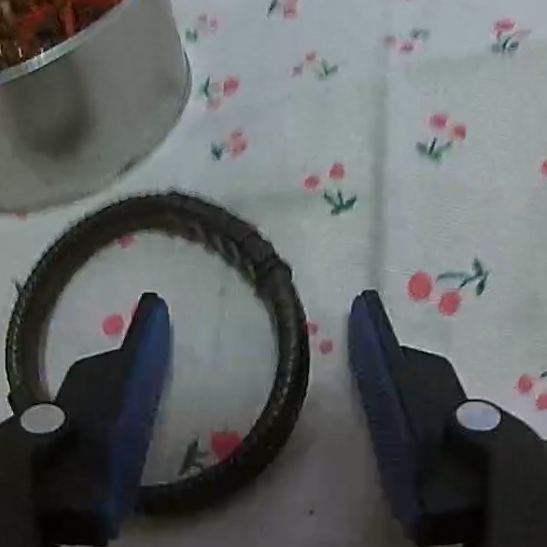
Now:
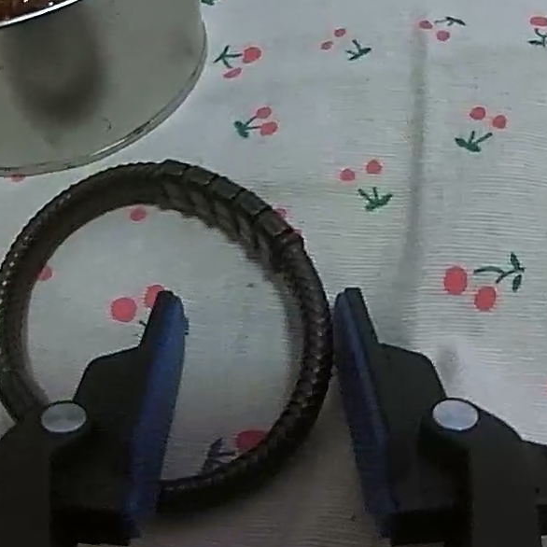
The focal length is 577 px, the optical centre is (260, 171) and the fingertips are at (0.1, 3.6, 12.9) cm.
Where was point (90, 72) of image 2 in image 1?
[80, 114]
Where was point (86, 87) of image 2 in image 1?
[78, 128]
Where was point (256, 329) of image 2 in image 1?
[236, 339]
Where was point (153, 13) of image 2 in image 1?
[132, 54]
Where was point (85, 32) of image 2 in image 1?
[72, 77]
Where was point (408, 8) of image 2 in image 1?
[378, 27]
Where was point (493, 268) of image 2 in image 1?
[457, 273]
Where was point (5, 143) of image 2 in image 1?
[10, 185]
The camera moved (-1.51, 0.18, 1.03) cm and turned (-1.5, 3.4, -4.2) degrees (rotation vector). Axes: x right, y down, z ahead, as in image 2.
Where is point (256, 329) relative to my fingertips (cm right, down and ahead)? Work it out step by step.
In image 1: (236, 339)
Lens distortion: small
With the camera's turn undone = (236, 339) rotated by (1.5, -3.4, 4.2) degrees = (190, 320)
Shift in x = 190 - 256 = -66 px
Pixels from centre = 190 - 260 = -70 px
Depth = (focal length * move right - pixels from centre * move ahead) / shift = (577 * (-1.51) - (-70) * 1.03) / (-66) = (-871.27 - (-72.1)) / (-66) = -799.17 / (-66) = 12.1 cm
Right of the camera = (x - centre x) * depth / focal length = (256 - 260) * 12.1 / 577 = -0.1 cm
Down from the camera = (y - centre y) * depth / focal length = (329 - 171) * 12.1 / 577 = 3.3 cm
Offset = (right, down, depth) - fingertips = (-0.1, 3.3, 12.1) - (0.1, 3.6, 12.9) = (-0.2, -0.3, -0.8) cm
Between the fingers? yes
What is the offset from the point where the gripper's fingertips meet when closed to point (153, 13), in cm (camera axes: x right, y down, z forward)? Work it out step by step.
In image 1: (132, 54)
Lens distortion: small
With the camera's turn undone = (132, 54) rotated by (1.5, -3.4, 4.2) degrees = (104, 26)
Shift in x = 104 - 153 = -49 px
Pixels from centre = 104 - 260 = -156 px
Depth = (focal length * move right - pixels from centre * move ahead) / shift = (577 * (-1.51) - (-156) * 1.03) / (-49) = (-871.27 - (-160.68)) / (-49) = -710.59 / (-49) = 14.5 cm
Right of the camera: about -2.8 cm
Down from the camera: about -4.1 cm
Offset = (right, down, depth) - fingertips = (-2.8, -4.1, 14.5) - (0.1, 3.6, 12.9) = (-2.9, -7.7, 1.6) cm
Between the fingers? no
